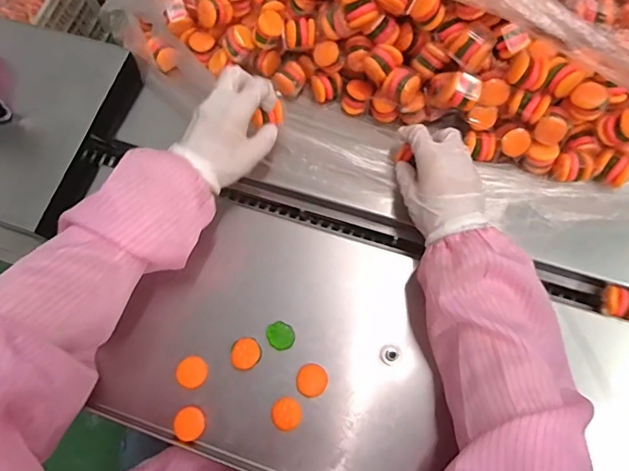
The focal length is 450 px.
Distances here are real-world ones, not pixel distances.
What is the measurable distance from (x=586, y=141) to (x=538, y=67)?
0.327ft

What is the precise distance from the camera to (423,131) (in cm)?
42.0

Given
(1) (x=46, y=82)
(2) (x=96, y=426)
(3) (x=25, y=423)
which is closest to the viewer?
(3) (x=25, y=423)

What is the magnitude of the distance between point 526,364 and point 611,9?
1.093ft

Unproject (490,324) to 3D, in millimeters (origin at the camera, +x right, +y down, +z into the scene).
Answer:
(131, 66, 336)

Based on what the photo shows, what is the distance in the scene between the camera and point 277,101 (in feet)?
1.45

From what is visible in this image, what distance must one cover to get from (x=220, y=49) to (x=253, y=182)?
0.516 feet

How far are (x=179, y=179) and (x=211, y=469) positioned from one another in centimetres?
35.5

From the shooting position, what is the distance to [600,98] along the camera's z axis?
0.41 metres

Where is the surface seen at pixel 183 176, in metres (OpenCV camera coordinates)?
(-0.111, -0.051, 0.381)

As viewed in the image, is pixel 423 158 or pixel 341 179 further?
pixel 341 179

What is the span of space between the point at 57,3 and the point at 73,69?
102.0cm

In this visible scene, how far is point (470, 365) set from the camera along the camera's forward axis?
1.139ft

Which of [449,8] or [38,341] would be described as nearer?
[38,341]

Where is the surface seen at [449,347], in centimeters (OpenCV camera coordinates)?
(11.2, 9.3, 37.3)

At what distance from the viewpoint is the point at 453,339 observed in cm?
36.9

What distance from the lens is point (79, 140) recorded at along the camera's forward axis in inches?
18.87

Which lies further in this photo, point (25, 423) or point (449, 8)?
point (449, 8)

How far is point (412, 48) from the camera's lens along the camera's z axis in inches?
17.92

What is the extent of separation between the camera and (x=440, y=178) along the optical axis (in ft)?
1.29

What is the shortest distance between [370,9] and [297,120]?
0.14m

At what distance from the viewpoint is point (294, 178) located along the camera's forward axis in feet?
1.60

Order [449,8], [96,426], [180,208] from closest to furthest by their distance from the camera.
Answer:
1. [180,208]
2. [449,8]
3. [96,426]
